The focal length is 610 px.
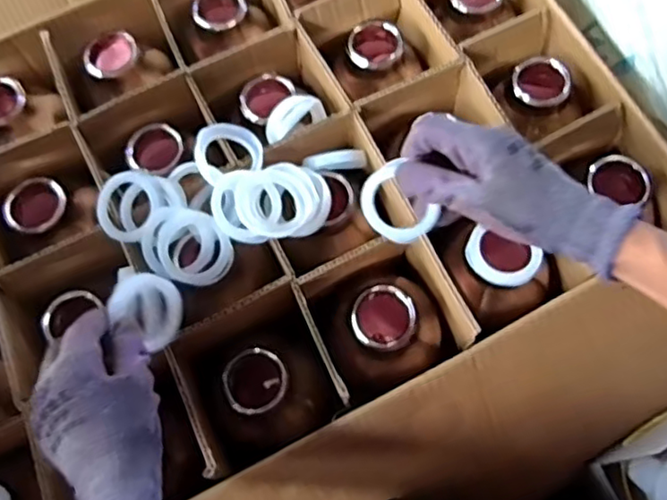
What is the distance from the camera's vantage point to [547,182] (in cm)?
38.6

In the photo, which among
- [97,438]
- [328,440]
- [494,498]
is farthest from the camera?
[494,498]

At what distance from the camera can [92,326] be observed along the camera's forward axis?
420 millimetres

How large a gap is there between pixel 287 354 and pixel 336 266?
90 millimetres

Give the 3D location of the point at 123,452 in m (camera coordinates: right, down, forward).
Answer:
(-0.124, 0.119, 0.365)

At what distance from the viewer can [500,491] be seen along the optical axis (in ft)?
1.886

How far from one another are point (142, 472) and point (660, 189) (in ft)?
1.589

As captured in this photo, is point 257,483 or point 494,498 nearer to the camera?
point 257,483

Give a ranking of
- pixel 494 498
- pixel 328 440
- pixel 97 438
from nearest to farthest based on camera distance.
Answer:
pixel 97 438, pixel 328 440, pixel 494 498

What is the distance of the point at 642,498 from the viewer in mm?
606

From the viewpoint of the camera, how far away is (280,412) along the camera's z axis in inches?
20.53

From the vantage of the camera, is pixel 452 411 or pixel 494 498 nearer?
pixel 452 411

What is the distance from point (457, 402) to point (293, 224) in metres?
0.193

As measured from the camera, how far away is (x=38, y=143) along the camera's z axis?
0.576 meters

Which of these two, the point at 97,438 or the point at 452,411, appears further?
the point at 452,411

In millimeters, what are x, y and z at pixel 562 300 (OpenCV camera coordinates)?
(206, 46, 554)

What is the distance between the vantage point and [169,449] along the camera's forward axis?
51.0 cm

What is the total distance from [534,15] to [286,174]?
0.292 m

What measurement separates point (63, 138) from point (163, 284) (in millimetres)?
207

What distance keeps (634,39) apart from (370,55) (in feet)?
0.840

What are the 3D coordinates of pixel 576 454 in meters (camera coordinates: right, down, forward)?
(0.232, 0.196, 0.593)

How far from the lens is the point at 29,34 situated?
61.2 cm

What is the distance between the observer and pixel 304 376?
53.5 centimetres
